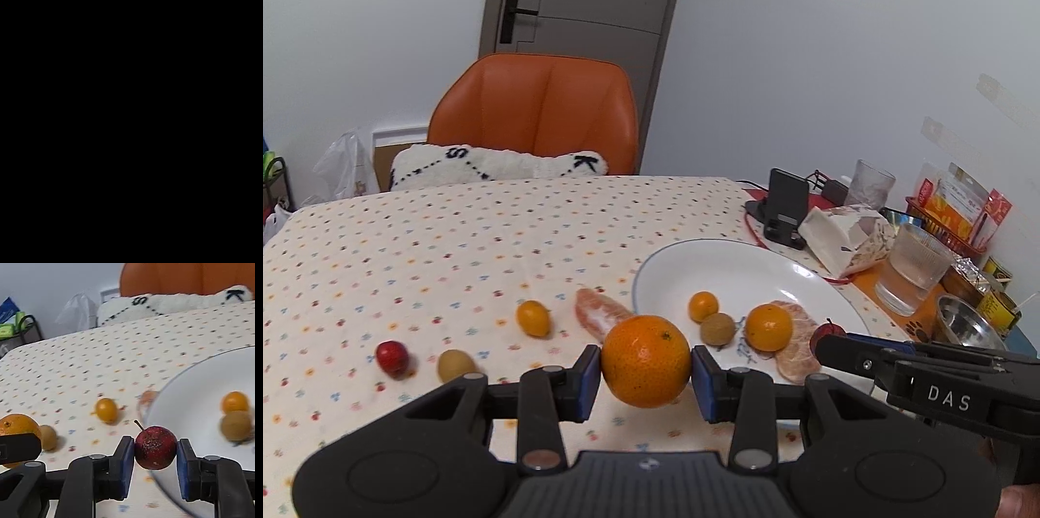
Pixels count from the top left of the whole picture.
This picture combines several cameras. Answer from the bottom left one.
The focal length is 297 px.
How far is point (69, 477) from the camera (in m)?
0.081
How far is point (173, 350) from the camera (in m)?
0.412
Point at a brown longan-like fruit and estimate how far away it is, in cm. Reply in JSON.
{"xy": [235, 425], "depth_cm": 22.7}
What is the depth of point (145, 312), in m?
0.789
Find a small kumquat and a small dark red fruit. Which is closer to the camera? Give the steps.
Small kumquat: pixel (235, 401), depth ~ 24.6 cm
Small dark red fruit: pixel (155, 447), depth ~ 12.9 cm
Comparison: 12.9 < 24.6
Closer: small dark red fruit
